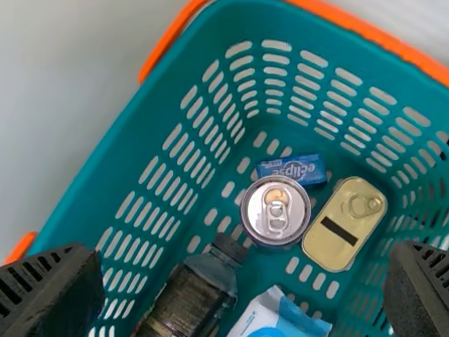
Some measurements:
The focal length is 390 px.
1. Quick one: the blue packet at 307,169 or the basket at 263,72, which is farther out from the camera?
the blue packet
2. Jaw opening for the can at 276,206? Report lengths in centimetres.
5.4 cm
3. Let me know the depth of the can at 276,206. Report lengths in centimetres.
30.5 cm
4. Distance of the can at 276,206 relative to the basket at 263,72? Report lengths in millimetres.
149 mm
